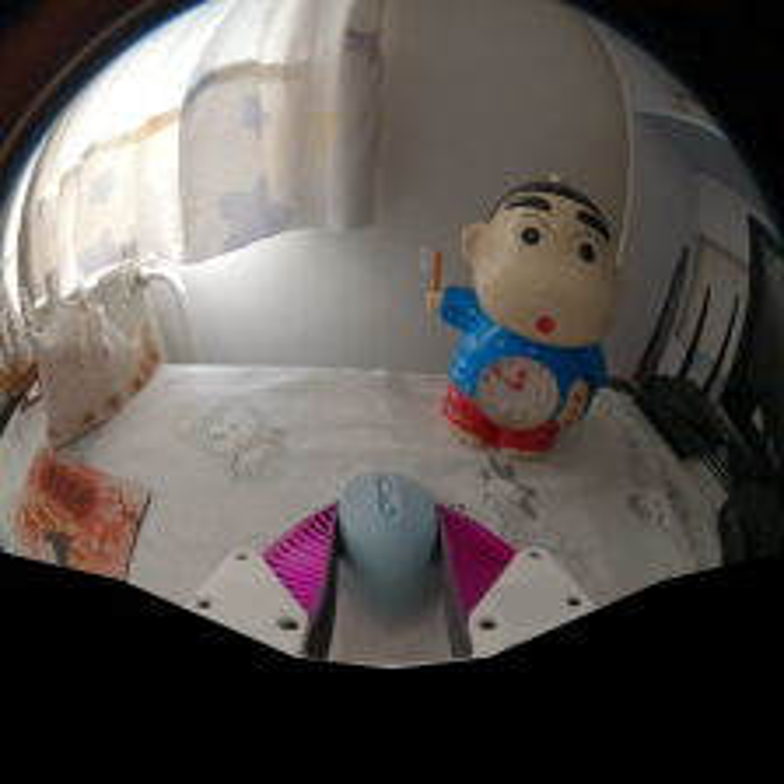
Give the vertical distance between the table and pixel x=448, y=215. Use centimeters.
15.0
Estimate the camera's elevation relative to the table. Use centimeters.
19.0
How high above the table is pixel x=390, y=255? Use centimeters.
7.1
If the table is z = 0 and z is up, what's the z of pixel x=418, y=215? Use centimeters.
14.4
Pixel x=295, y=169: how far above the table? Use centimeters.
22.2
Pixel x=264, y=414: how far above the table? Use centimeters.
0.0
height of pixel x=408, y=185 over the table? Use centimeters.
19.5
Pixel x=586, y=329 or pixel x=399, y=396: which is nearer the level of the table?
pixel x=399, y=396
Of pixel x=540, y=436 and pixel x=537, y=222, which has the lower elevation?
pixel x=540, y=436
